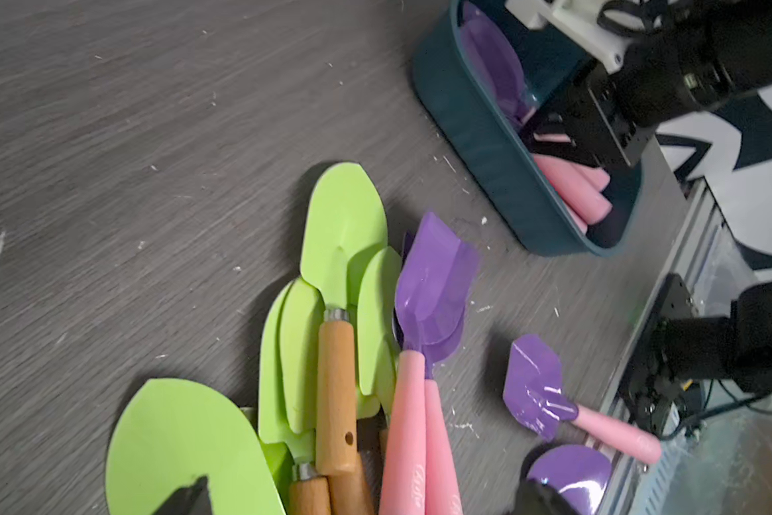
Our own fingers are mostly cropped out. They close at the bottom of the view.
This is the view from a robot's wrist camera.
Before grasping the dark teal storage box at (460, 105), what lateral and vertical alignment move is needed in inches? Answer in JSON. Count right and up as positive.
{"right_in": 3.2, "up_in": 1.3}
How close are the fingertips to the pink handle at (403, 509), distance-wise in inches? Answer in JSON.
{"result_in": 6.2}
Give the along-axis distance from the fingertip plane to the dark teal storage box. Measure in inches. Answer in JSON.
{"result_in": 11.5}
